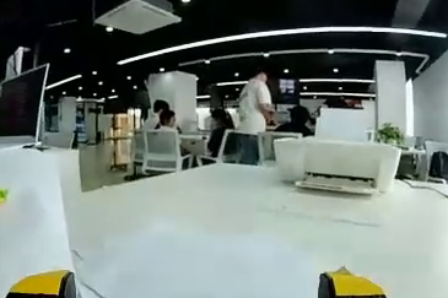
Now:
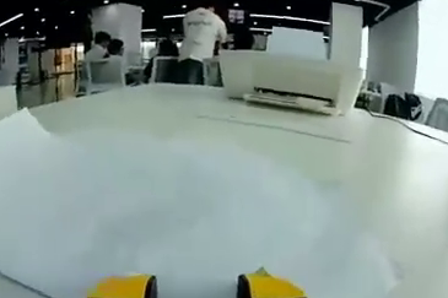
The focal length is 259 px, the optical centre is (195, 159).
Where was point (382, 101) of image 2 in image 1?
[427, 160]
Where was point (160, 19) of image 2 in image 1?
[214, 85]
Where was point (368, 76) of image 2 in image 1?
[416, 131]
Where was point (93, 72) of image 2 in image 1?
[150, 142]
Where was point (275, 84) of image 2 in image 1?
[323, 169]
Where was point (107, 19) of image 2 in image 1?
[163, 86]
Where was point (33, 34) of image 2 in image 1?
[90, 95]
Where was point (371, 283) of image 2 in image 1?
out of view
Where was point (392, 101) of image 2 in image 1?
[436, 158]
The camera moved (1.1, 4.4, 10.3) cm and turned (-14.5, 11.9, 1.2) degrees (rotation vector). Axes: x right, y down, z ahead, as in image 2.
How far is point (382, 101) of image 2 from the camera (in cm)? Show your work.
Match in image 1: (427, 160)
Lens distortion: too large to triangulate
Estimated depth ≈ 202.8 cm
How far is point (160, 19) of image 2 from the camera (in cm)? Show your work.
Match in image 1: (214, 85)
Lens distortion: too large to triangulate
Estimated depth ≈ 510.9 cm
